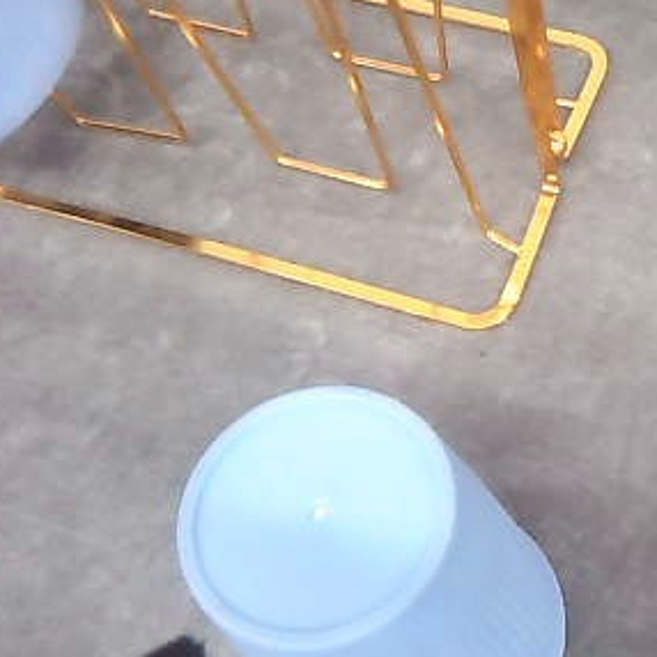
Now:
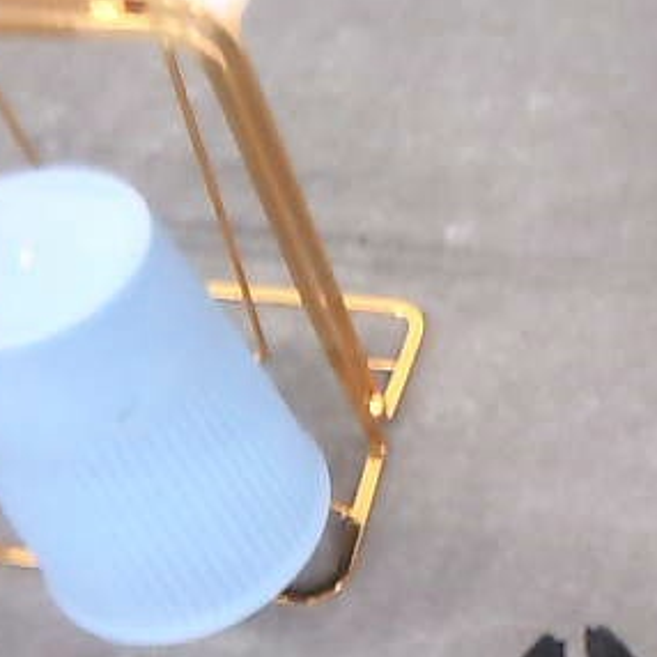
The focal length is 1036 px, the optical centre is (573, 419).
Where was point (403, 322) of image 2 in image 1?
[586, 58]
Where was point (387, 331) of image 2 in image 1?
[569, 66]
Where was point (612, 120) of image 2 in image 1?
out of view
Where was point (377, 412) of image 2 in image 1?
[557, 150]
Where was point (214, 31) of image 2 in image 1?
out of view
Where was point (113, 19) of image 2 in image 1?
out of view
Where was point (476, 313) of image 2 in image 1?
out of view
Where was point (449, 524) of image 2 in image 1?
[615, 273]
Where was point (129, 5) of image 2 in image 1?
out of view
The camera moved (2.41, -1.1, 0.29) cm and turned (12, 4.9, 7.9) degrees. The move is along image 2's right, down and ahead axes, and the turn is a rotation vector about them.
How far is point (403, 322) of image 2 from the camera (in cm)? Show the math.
In image 1: (586, 58)
Lens distortion: small
With the camera's turn undone = (586, 58) rotated by (-12, -4.9, -7.9) degrees = (466, 294)
Parallax in x = 466 - 403 = 63 px
Pixels from centre = 466 - 573 = -107 px
Depth = (focal length * move right - pixels from centre * move ahead) / parallax = (1036 * 2.41 - (-107) * 0.29) / 63 = (2496.76 - (-31.03)) / 63 = 2527.79 / 63 = 40.1 cm
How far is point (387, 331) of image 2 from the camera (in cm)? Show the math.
In image 1: (569, 66)
Lens distortion: small
With the camera's turn undone = (569, 66) rotated by (-12, -4.9, -7.9) degrees = (450, 303)
Parallax in x = 450 - 387 = 63 px
Pixels from centre = 450 - 573 = -123 px
Depth = (focal length * move right - pixels from centre * move ahead) / parallax = (1036 * 2.41 - (-123) * 0.29) / 63 = (2496.76 - (-35.67)) / 63 = 2532.43 / 63 = 40.2 cm
